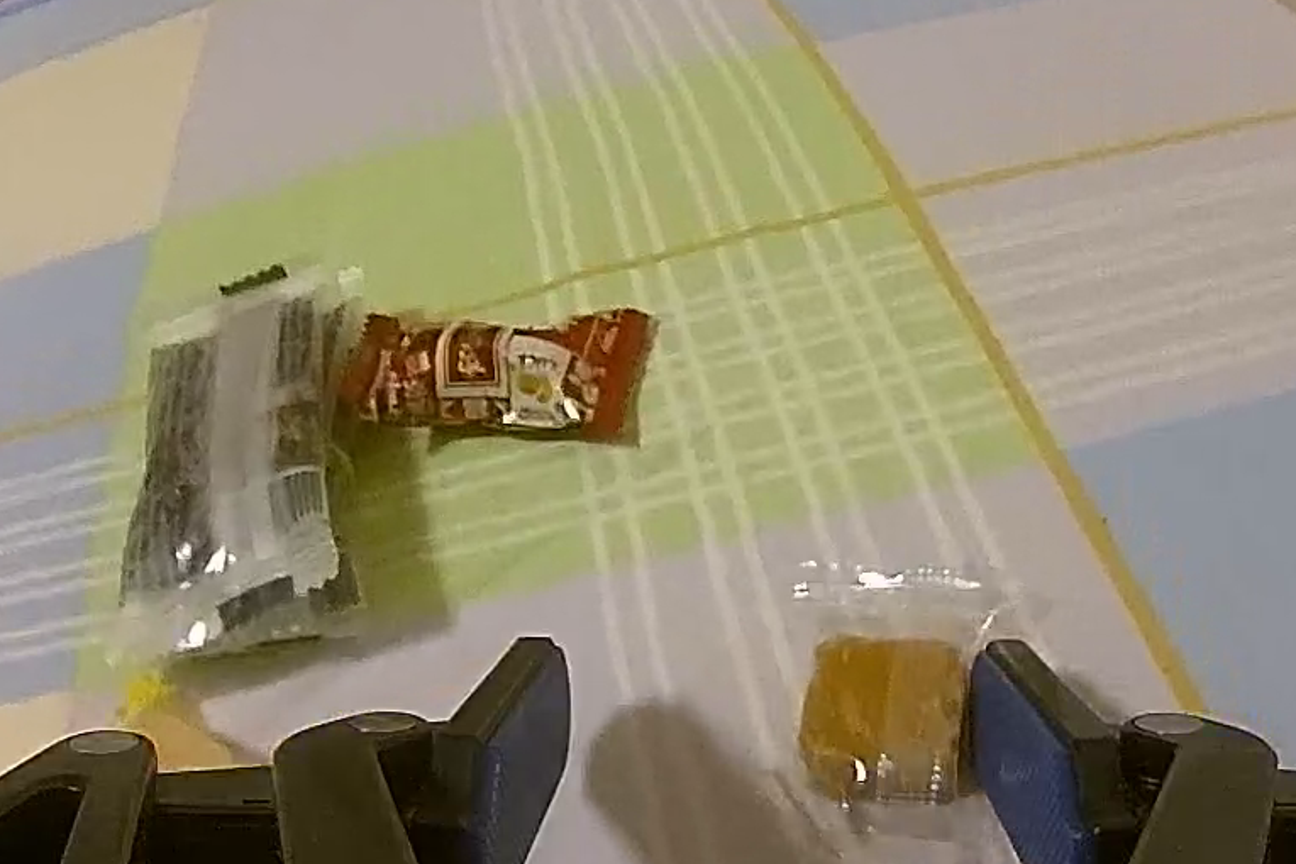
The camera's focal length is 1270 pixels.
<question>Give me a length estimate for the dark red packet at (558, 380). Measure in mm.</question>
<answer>54 mm</answer>
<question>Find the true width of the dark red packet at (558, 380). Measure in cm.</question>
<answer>1.9 cm</answer>
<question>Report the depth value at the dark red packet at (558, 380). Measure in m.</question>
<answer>0.220 m</answer>
